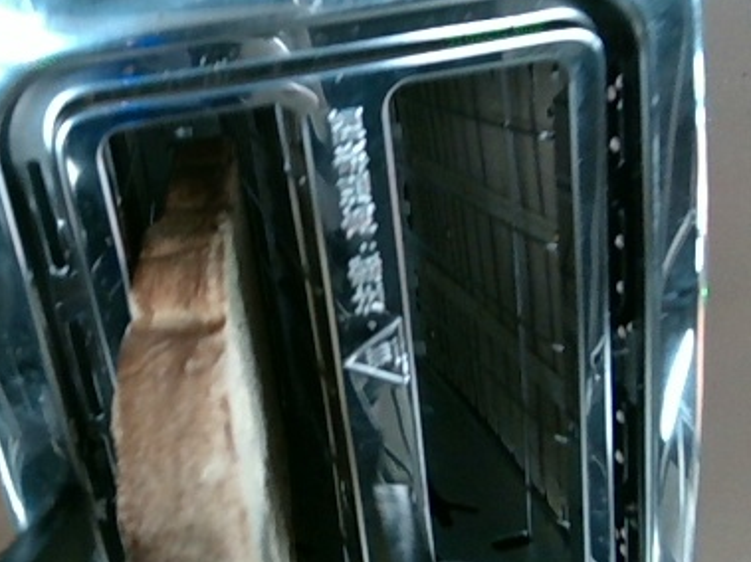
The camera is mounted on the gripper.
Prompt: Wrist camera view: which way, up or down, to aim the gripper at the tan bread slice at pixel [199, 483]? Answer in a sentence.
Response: To face the tan bread slice at pixel [199, 483] head-on, the arm should shift in its camera frame up.

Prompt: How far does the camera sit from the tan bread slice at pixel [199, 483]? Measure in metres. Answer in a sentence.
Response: The depth of the tan bread slice at pixel [199, 483] is 0.109 meters.

